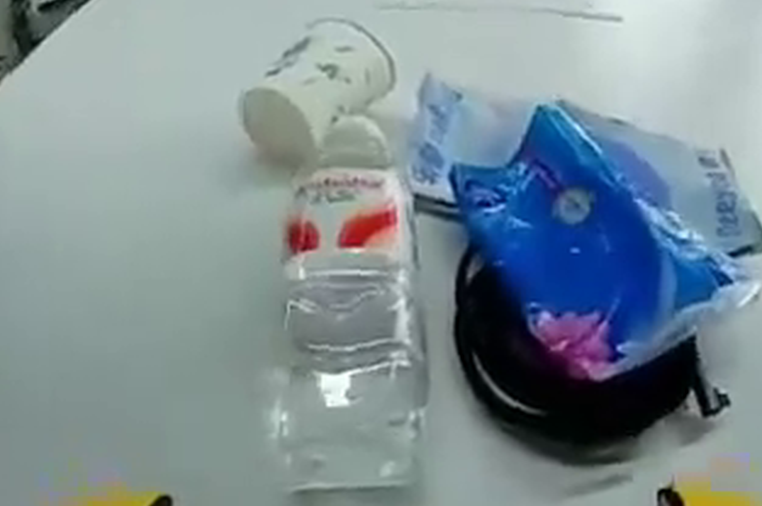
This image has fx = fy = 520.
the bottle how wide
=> 46 mm.
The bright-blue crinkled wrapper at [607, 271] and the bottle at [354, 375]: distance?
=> 109 mm.
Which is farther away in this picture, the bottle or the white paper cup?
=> The white paper cup.
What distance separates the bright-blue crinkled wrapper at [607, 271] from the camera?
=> 200 mm.
